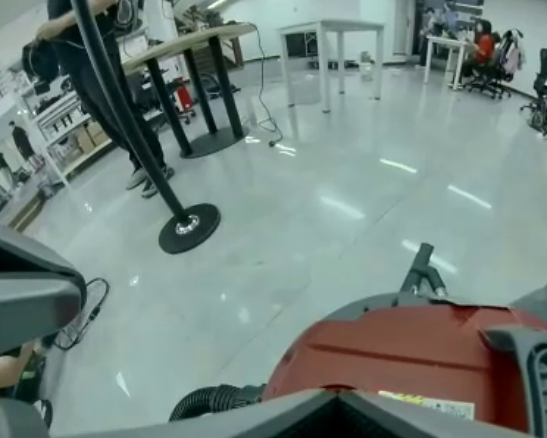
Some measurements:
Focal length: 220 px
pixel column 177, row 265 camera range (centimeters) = 83.6
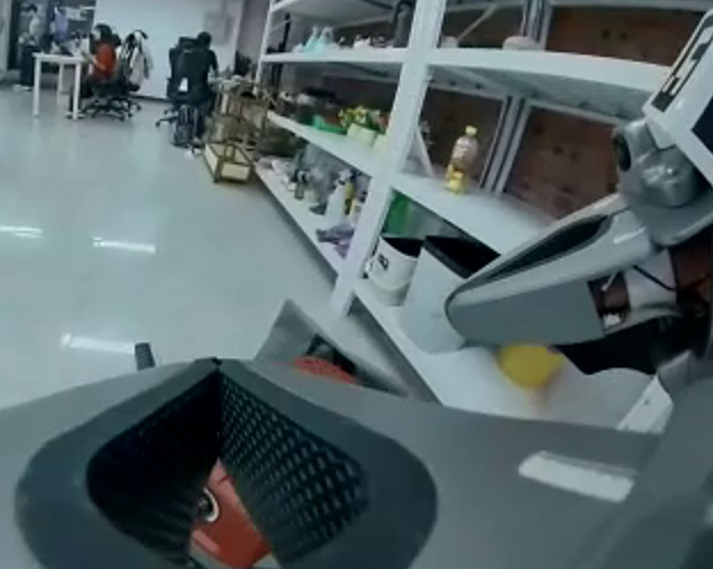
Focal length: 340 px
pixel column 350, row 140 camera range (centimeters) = 162.9
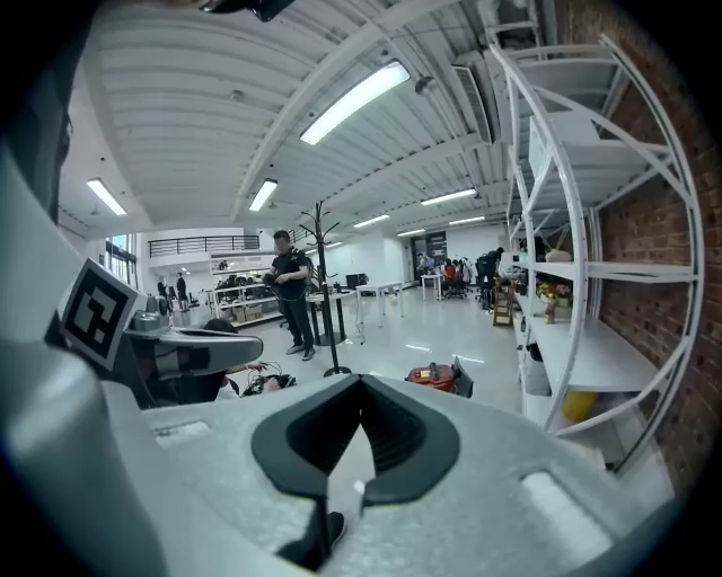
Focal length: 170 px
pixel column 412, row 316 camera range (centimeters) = 337.0
